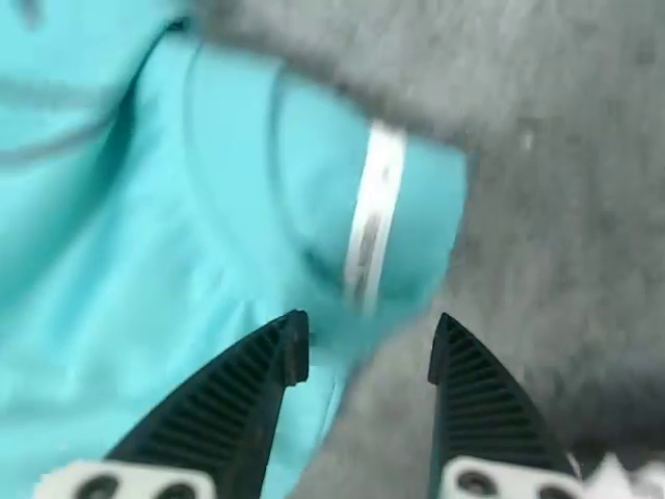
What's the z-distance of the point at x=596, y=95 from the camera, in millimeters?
144 mm
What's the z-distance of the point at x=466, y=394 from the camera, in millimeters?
96 mm
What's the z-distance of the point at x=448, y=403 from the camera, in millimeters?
94 mm
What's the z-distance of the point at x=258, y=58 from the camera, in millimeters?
136 mm
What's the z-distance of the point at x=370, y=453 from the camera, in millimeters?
181 mm
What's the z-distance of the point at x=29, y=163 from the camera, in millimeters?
134 mm
